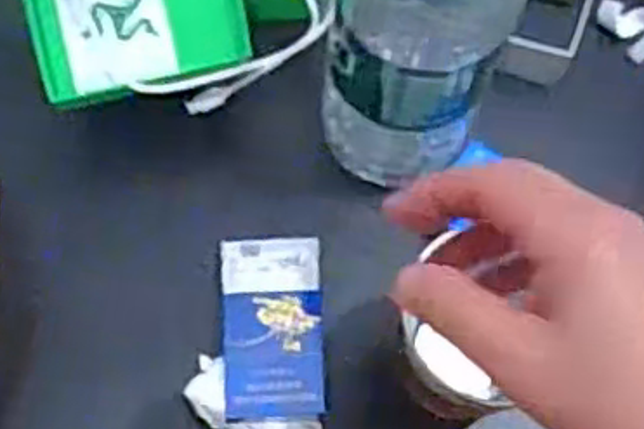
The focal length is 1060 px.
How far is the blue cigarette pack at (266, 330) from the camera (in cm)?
58.1
